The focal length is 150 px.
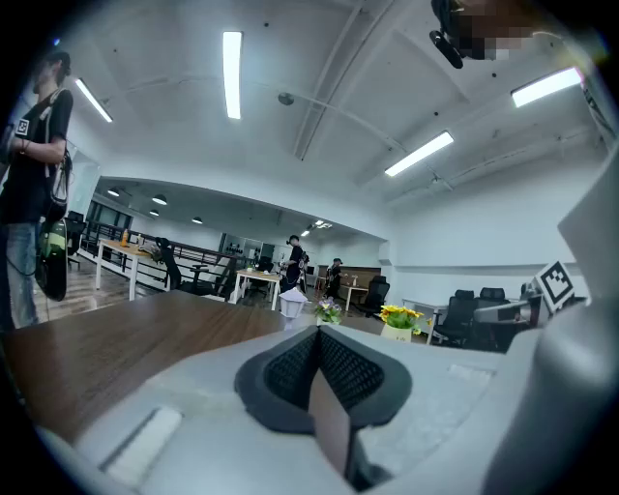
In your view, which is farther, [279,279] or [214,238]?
[214,238]

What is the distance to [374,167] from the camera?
2.809m

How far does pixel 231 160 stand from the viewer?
8.400 feet

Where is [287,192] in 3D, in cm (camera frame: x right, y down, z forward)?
(-53.9, -123.1, 292.4)

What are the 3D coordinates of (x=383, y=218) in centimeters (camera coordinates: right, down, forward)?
(185.2, -87.0, 356.6)

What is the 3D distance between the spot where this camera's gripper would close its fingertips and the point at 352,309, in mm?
4356

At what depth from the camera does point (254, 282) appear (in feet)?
13.635

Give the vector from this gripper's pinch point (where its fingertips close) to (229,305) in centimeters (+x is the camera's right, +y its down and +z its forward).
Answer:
(-43.8, 23.1, 55.2)

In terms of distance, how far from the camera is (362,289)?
4082mm

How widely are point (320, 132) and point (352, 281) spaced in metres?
4.109

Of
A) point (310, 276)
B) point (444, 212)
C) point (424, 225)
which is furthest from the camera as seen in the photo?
point (310, 276)

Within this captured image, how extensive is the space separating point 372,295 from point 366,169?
2.863 m

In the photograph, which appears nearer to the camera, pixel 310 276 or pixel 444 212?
pixel 444 212

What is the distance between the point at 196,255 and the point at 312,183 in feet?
9.954

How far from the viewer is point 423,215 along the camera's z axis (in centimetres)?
283.5

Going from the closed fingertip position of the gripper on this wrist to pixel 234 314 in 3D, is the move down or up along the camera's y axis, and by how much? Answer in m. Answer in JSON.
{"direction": "down", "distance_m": 0.228}

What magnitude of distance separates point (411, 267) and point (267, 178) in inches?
147.71

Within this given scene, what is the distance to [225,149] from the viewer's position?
2.504 m

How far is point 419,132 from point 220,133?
12.812ft

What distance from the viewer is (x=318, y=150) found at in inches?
105.31

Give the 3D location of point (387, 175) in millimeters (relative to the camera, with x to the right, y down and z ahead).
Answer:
(1650, -1686, 2822)

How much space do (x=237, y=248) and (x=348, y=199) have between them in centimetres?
379.4

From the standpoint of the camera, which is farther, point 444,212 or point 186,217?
point 186,217

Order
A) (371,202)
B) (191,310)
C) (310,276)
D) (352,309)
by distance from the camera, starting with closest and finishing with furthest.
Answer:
(191,310), (371,202), (352,309), (310,276)

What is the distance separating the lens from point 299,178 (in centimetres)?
300.5

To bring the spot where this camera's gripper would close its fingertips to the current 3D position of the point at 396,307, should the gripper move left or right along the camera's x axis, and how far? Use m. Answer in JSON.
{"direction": "right", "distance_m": 0.346}

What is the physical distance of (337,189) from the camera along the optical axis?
324.9cm
